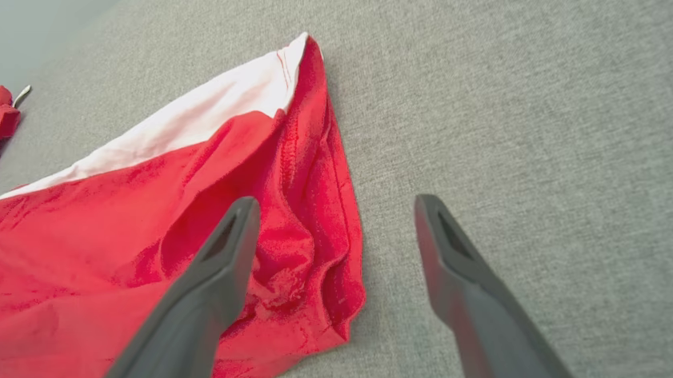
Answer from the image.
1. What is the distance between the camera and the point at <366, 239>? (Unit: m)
0.161 meters
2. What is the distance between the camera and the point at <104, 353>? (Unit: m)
0.182 meters
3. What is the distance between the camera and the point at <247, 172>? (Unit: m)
0.164 meters
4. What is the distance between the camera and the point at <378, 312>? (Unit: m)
0.152 meters
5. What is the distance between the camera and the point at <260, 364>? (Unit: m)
0.157 meters
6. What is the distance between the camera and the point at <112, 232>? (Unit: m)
0.205 meters
